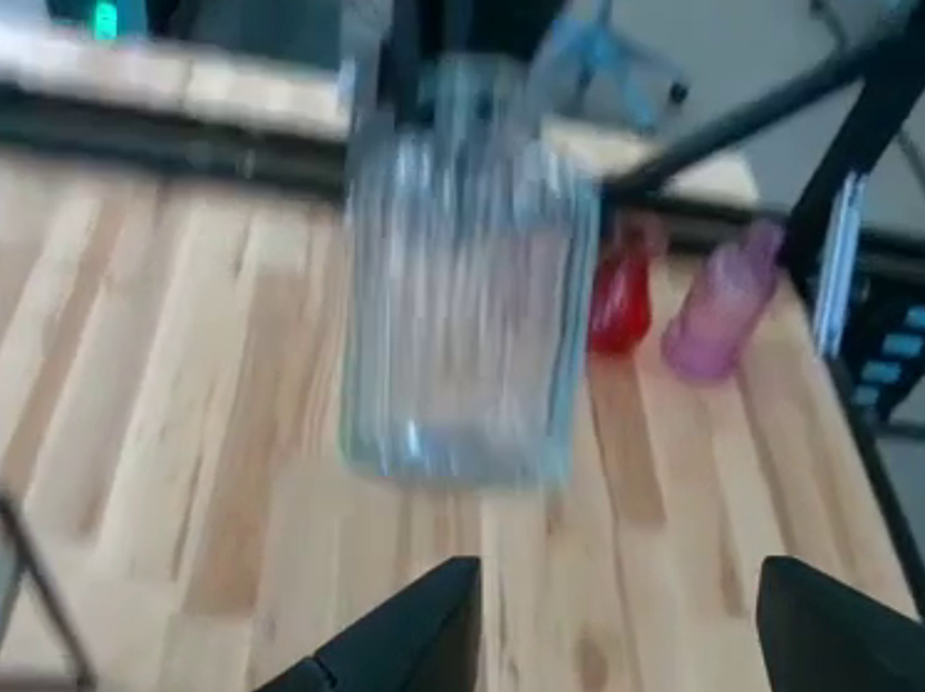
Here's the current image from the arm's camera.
The vase closer than 0.2 meters to the fingertips?
[1] No
[2] Yes
2
